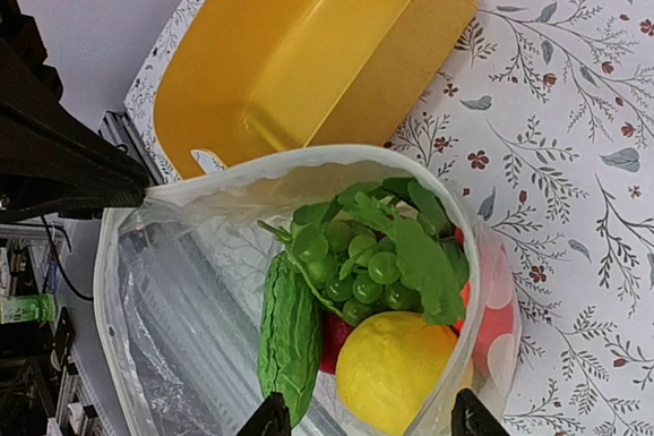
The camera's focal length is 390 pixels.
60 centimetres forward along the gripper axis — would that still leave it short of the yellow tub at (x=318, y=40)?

no

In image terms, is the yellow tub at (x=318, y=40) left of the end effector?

yes

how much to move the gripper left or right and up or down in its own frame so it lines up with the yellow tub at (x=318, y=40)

4.9 centimetres left, then 8.9 centimetres up

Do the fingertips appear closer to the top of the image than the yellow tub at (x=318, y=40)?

no

